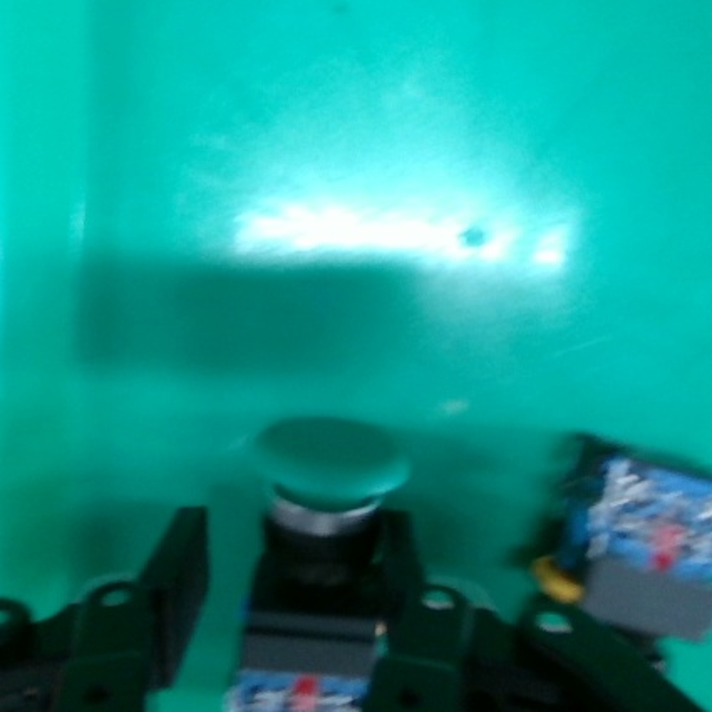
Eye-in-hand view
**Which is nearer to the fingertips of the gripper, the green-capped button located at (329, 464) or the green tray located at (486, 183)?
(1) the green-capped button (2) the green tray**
1

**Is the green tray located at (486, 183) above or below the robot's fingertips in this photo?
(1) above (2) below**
1

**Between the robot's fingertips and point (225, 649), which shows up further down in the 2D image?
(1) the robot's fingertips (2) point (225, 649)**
2

